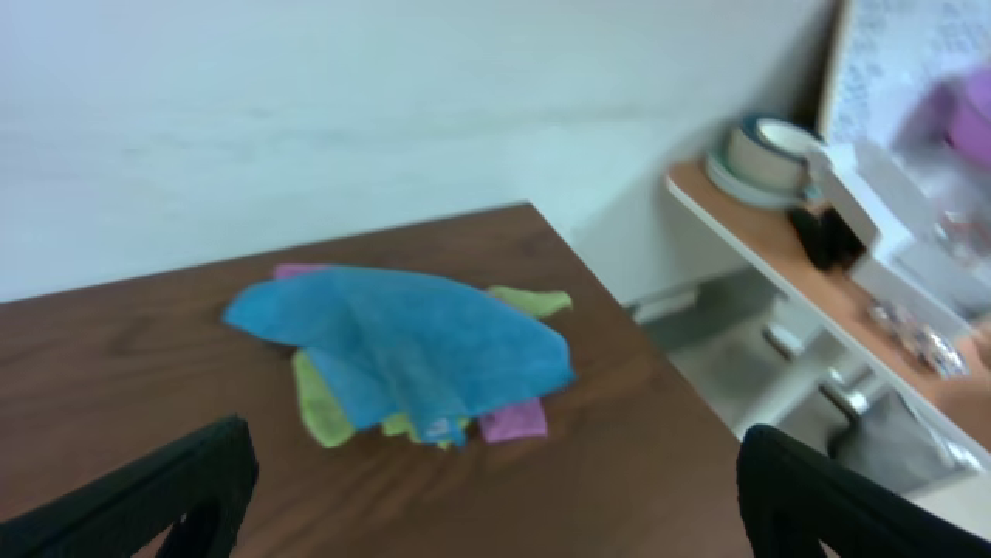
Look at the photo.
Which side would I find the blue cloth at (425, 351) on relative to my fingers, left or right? left
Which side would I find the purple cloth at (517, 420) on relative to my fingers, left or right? right
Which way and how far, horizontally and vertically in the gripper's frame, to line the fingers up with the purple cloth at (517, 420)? 2.5 centimeters right, 26.8 centimeters down
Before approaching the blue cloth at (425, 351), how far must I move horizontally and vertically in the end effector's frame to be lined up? 6.5 centimeters left, 19.1 centimeters down
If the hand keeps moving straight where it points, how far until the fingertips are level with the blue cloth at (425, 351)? 33.3 centimeters
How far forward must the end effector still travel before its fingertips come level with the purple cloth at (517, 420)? 32.6 centimeters
